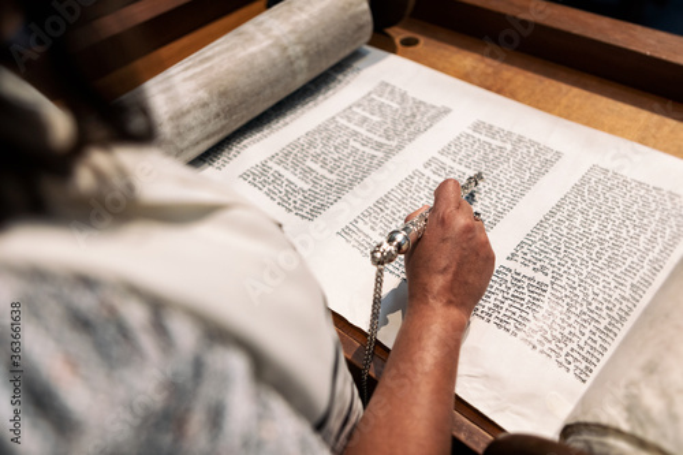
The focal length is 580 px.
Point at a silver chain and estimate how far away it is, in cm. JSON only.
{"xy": [372, 328], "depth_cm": 50.2}
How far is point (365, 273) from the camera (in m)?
0.55
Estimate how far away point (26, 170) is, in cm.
26.2
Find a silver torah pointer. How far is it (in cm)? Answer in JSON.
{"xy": [413, 230], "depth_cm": 50.9}
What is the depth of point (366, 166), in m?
0.66
